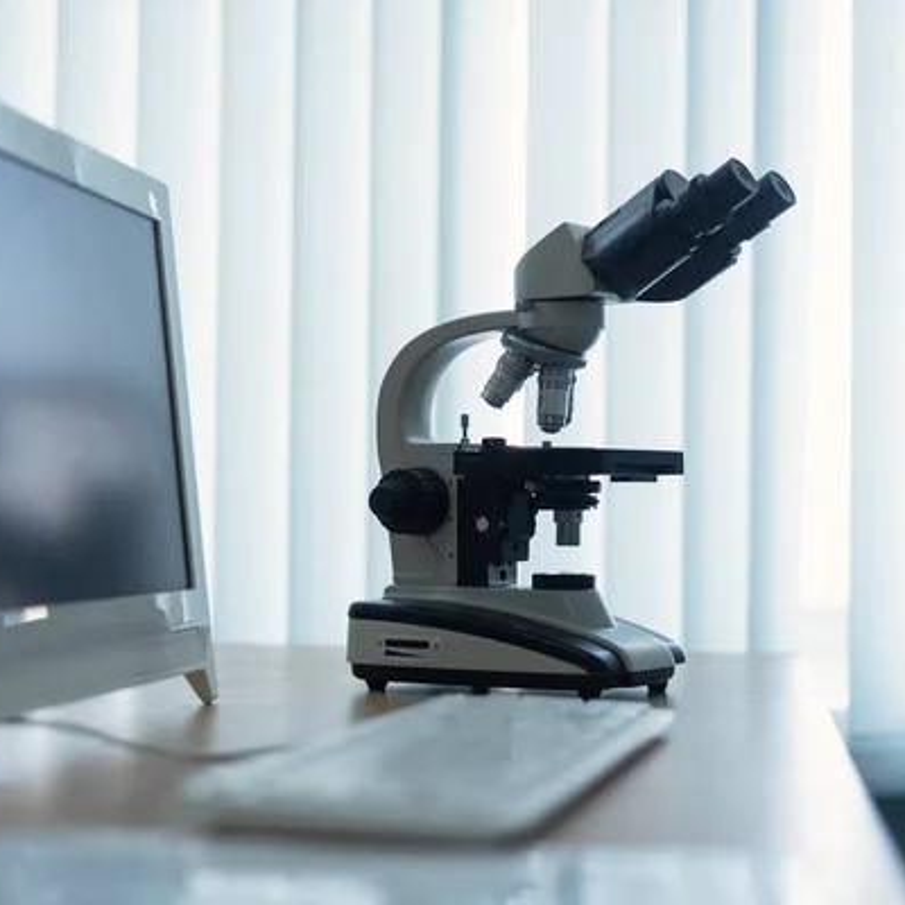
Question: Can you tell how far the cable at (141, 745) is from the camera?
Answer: about 1.29 metres

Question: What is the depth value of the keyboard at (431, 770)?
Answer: about 1.12 metres

